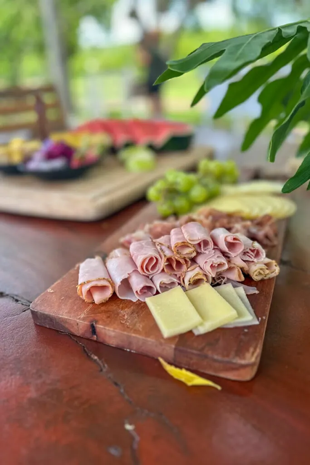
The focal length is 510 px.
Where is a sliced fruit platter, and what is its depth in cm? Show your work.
Pixel: (142, 133)
Endpoints: (78, 127), (192, 138)
Size in pixels = √((192 - 78)² + (138 - 127)²) = 115 px
Real size ≈ 30.2 cm
Distance from the camera = focal length · real size / size in pixels = 510 · 30.2 / 115 = 133.9 cm
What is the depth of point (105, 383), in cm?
54.4
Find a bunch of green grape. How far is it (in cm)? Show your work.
Pixel: (191, 186)
Endpoints: (150, 201), (235, 168)
Size in pixels = √((235 - 150)² + (201 - 168)²) = 91 px
Real size ≈ 16.1 cm
Distance from the camera = focal length · real size / size in pixels = 510 · 16.1 / 91 = 90.2 cm
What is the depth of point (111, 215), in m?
0.96
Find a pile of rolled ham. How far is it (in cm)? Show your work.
Pixel: (174, 263)
Endpoints: (79, 277), (264, 250)
Size in pixels = √((264 - 79)² + (277 - 250)²) = 187 px
Real size ≈ 23.6 cm
Distance from the camera = focal length · real size / size in pixels = 510 · 23.6 / 187 = 64.4 cm
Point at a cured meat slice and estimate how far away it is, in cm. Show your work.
Pixel: (121, 273)
Endpoints: (117, 249), (127, 299)
Size in pixels = √((127 - 117)² + (299 - 249)²) = 51 px
Real size ≈ 6.5 cm
Distance from the camera = focal length · real size / size in pixels = 510 · 6.5 / 51 = 65.0 cm
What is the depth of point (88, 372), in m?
0.56
